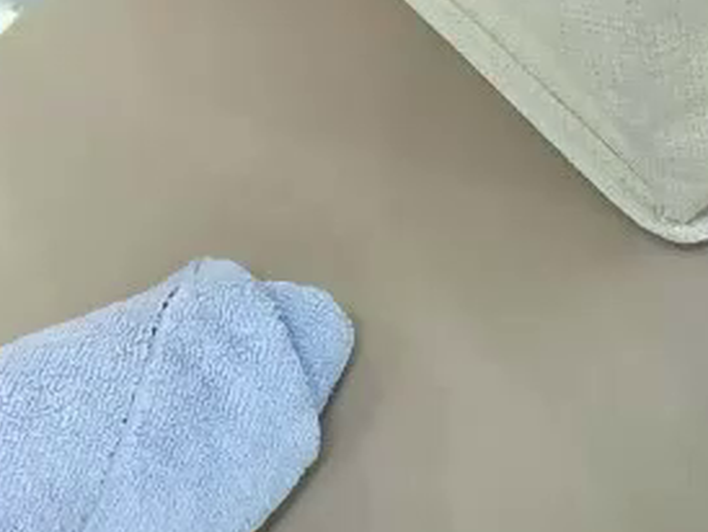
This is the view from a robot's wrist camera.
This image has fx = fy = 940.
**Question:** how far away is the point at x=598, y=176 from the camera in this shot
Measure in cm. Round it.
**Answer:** 25 cm

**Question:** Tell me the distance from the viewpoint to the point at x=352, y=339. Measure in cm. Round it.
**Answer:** 26 cm

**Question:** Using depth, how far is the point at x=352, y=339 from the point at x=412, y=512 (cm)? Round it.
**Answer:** 5 cm

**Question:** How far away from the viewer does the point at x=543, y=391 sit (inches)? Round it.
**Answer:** 10 in

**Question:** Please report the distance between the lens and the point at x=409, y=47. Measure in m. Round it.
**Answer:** 0.29 m

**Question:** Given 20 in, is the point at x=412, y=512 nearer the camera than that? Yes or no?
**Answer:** yes

